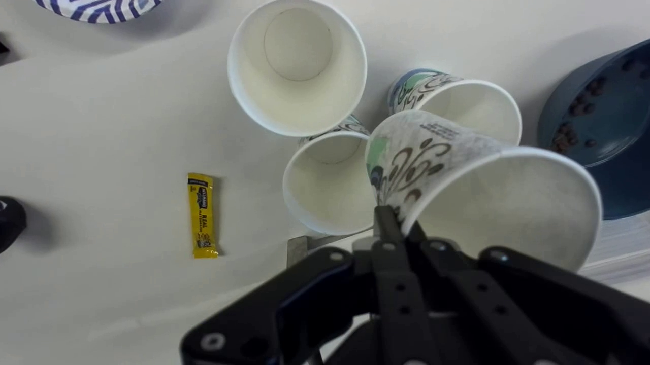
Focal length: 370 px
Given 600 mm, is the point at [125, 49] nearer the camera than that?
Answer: Yes
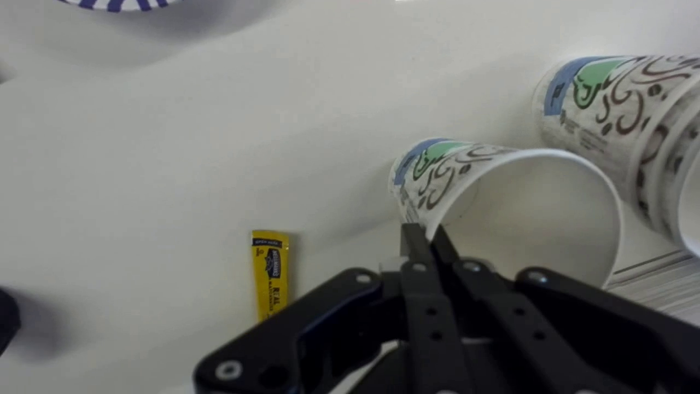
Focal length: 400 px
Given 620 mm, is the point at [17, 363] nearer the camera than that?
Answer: Yes
